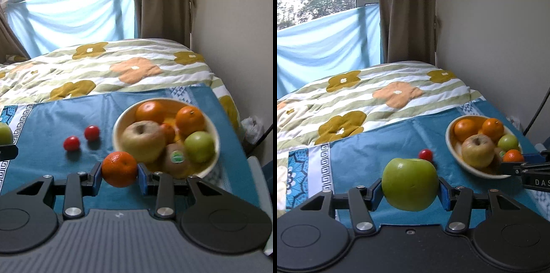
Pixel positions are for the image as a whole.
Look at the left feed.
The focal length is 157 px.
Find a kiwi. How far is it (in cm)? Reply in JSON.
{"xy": [176, 160], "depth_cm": 22.7}
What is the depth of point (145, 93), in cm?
41.0
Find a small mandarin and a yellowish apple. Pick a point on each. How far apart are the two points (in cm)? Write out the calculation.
Small mandarin: at (120, 169), depth ≈ 12.5 cm
Yellowish apple: at (142, 140), depth ≈ 23.2 cm
Offset across the image ≈ 3.7 cm
Depth offset = 23.2 − 12.5 = 10.7 cm
Total distance = √(offset across the image² + depth offset²) = √(3.7² + 10.7²) = 11.3 cm
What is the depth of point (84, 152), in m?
0.306
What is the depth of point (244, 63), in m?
0.628
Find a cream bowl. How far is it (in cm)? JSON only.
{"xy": [116, 134], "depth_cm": 28.6}
